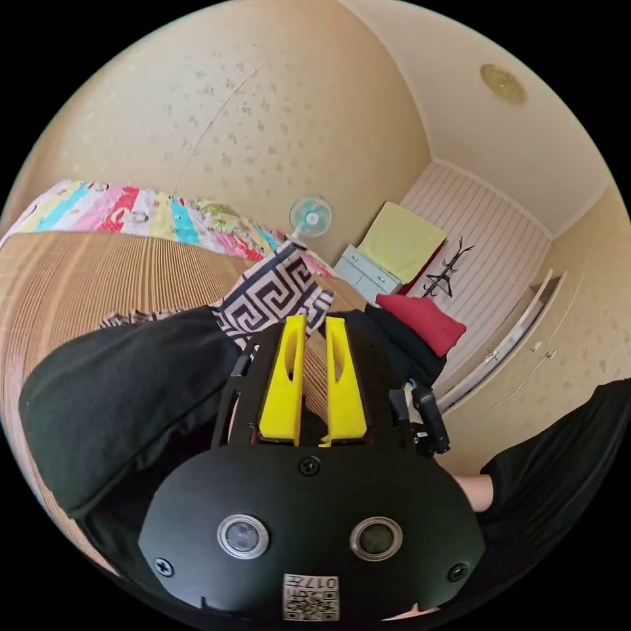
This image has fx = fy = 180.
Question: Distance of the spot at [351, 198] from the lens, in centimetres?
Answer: 212.9

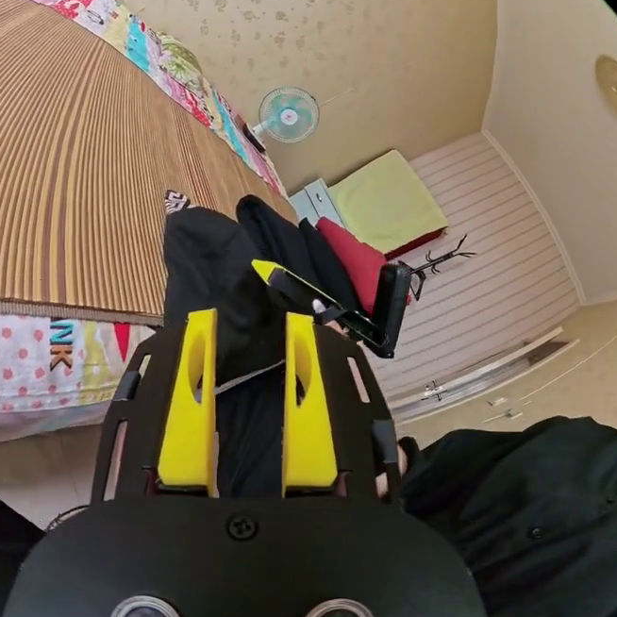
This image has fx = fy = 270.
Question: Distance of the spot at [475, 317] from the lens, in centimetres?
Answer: 279.3

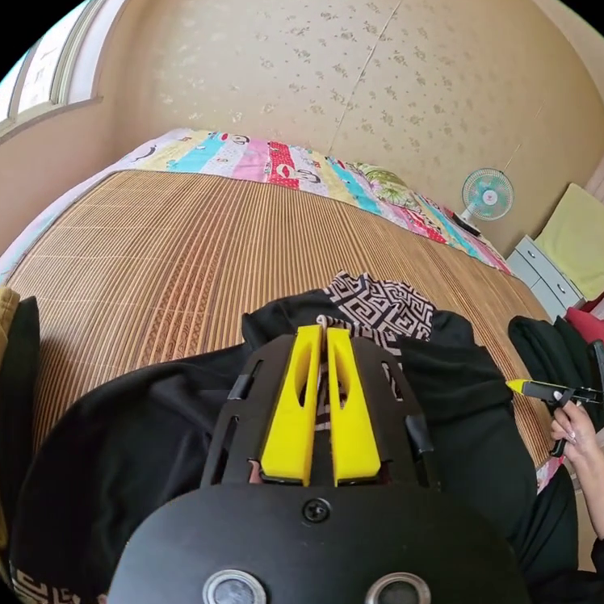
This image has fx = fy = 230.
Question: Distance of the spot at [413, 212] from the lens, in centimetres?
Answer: 116.7

